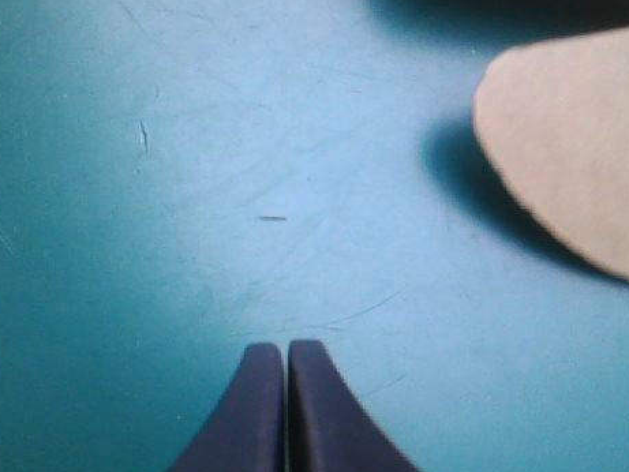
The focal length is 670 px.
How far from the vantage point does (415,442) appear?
21.2 cm

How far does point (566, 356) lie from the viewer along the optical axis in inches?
8.77

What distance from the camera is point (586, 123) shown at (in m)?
0.22

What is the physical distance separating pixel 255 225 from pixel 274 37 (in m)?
0.07

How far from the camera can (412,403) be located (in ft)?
0.70

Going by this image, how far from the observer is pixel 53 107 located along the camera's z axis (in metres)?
0.21

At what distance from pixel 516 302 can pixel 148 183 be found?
12.4 cm

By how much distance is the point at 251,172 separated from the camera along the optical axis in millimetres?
217

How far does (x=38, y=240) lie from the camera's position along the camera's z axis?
20.4cm

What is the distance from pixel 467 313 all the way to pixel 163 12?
0.14 metres

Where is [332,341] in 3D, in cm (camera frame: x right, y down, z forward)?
(0.5, 3.3, 21.3)

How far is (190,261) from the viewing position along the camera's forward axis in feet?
0.69

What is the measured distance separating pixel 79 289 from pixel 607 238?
16.7 cm

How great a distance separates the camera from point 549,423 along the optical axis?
0.22m

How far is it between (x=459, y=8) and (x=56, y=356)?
0.575 ft

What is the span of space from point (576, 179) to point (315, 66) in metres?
0.09

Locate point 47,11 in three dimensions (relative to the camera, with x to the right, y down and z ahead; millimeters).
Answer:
(-87, -73, 215)

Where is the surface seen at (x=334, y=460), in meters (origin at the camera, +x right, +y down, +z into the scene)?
(0.002, 0.026, 0.080)
